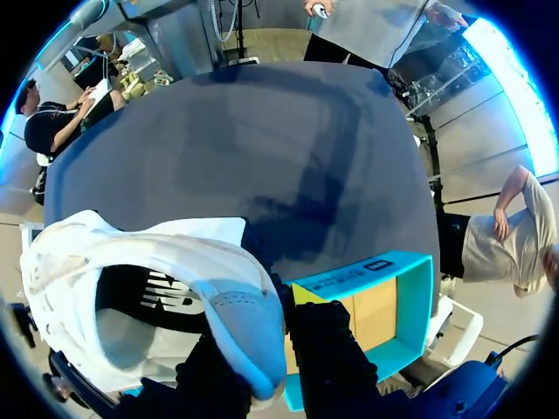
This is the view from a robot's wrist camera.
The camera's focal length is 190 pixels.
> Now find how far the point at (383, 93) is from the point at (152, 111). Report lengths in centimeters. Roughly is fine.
78 cm
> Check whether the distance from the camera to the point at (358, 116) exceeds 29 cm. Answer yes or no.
yes
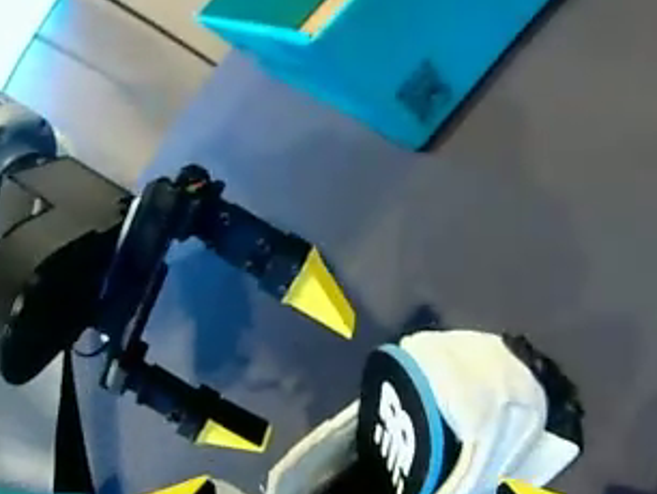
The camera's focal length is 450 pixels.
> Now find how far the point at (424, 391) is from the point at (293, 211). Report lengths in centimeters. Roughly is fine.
32 cm
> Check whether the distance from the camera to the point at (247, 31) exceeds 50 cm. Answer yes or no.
no
